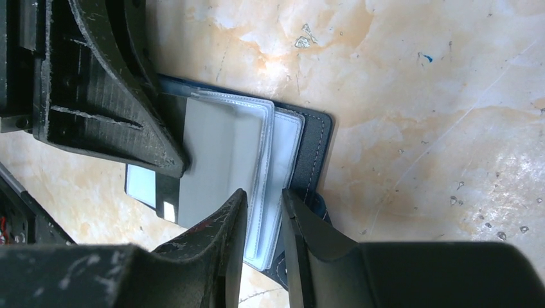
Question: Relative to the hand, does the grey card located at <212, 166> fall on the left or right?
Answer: Left

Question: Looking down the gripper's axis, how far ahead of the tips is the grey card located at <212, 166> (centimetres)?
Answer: About 2.4 cm

